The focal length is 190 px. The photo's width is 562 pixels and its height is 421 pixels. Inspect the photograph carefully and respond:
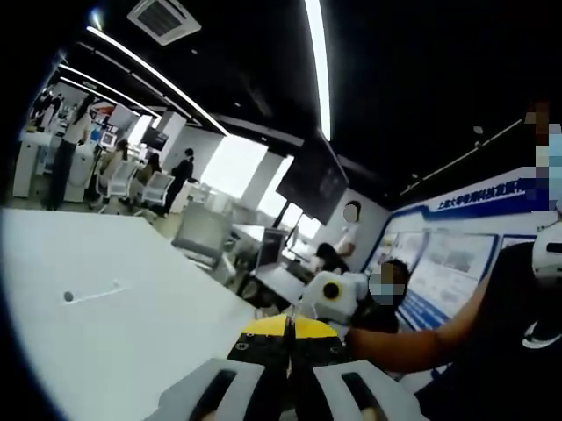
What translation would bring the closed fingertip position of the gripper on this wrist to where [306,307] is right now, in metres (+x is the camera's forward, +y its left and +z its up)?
(0.112, -0.023, -0.055)

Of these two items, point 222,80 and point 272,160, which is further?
point 272,160

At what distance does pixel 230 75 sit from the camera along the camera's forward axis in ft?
7.571

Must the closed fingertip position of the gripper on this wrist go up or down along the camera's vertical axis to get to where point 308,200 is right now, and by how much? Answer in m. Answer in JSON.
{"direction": "up", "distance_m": 0.200}

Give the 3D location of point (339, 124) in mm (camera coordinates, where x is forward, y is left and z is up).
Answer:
(2672, -809, 1766)

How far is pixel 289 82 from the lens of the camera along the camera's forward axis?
217.5cm

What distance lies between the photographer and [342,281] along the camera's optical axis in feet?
0.756

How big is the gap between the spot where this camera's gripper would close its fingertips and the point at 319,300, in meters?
0.124

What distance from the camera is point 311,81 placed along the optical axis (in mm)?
1996

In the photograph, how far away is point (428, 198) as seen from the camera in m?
2.506

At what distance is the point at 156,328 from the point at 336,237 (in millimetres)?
4252

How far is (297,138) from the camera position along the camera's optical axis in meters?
3.944

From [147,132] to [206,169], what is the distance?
2.923 m

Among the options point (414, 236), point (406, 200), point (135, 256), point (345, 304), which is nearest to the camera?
point (345, 304)

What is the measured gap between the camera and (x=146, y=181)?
2.237 meters

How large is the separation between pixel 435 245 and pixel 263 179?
437.8 cm

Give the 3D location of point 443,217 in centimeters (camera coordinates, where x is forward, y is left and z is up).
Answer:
(178.2, -195.8, 16.3)

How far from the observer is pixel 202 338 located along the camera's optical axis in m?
0.463

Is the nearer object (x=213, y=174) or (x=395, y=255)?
(x=395, y=255)

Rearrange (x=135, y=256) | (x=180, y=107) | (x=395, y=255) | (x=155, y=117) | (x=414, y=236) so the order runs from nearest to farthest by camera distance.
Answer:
(x=135, y=256), (x=414, y=236), (x=395, y=255), (x=180, y=107), (x=155, y=117)

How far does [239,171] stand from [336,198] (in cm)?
447.2

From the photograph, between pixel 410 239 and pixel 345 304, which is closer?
pixel 345 304

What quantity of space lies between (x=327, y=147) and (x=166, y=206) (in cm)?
337.7

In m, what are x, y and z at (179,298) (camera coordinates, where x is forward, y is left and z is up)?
(0.568, 0.414, -0.256)

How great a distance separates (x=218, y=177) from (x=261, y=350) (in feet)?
18.515

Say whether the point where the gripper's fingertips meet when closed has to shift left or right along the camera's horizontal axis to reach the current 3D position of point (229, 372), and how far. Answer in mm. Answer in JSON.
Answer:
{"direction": "left", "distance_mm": 20}

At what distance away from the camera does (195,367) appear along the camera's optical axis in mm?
339
